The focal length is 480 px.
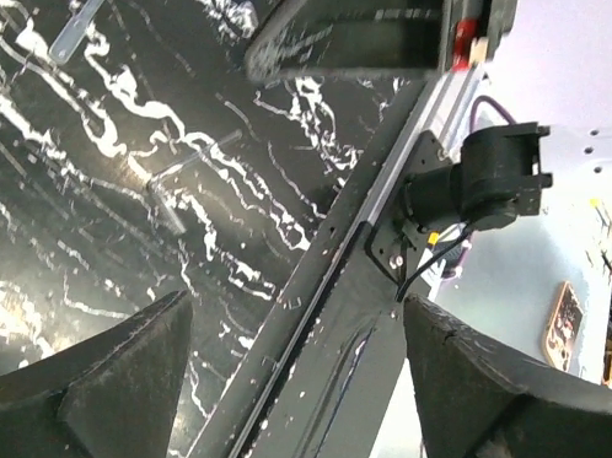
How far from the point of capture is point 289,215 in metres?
0.427

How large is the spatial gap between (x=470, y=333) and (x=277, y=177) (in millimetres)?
329

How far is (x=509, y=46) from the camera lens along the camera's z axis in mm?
691

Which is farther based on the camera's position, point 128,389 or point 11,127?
point 11,127

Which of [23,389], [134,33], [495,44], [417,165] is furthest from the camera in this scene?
[417,165]

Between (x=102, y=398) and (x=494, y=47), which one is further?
(x=494, y=47)

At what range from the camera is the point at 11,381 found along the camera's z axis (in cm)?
7.8

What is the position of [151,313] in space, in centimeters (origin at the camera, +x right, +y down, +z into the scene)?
(-4.0, 2.2, 12.2)

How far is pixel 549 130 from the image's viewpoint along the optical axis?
417mm

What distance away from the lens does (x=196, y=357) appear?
34.3 cm

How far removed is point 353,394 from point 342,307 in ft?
0.261

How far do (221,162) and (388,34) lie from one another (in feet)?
0.721

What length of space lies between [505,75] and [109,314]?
66.1cm

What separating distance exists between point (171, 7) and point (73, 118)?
13.2cm

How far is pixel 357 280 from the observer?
464 millimetres

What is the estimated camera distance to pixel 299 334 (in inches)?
16.40

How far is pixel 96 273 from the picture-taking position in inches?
12.16

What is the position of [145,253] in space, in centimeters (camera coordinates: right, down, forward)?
(-11.2, 1.7, 33.3)

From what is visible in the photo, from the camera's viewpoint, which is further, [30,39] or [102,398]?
[30,39]

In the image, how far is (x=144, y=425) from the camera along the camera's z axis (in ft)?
0.344

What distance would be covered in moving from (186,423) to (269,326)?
0.332 feet

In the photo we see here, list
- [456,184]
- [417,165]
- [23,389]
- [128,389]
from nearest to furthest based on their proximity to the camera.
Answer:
1. [23,389]
2. [128,389]
3. [456,184]
4. [417,165]

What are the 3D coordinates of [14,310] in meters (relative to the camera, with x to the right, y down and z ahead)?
(-0.170, 0.047, 0.274)
